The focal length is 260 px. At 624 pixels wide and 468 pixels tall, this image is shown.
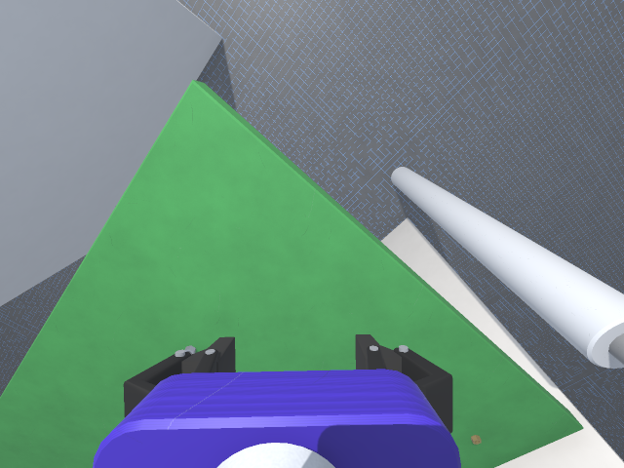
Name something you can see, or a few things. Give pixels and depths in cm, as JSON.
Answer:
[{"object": "nut", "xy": [476, 439], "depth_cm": 42.5}]

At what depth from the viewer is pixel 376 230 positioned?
4.235ft

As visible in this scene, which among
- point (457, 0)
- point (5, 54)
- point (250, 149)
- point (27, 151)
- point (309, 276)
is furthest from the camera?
point (457, 0)

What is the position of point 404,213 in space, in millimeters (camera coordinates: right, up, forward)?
(441, 100, 1251)

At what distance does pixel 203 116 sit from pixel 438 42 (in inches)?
43.62

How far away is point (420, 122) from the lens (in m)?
1.086

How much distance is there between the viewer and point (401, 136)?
1.110 metres

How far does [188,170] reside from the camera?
259mm

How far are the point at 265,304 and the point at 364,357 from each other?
0.703 ft

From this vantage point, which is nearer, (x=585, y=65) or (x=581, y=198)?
(x=585, y=65)

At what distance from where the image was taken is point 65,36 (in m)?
0.490

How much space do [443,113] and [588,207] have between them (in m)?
0.854

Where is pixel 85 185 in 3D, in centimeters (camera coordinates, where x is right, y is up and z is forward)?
(-77.3, 16.5, 89.2)

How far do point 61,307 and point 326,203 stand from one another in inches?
14.31

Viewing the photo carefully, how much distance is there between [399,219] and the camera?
1265mm

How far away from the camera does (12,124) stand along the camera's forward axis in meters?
0.521

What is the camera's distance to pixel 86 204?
98.4 centimetres

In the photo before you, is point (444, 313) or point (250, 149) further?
point (444, 313)
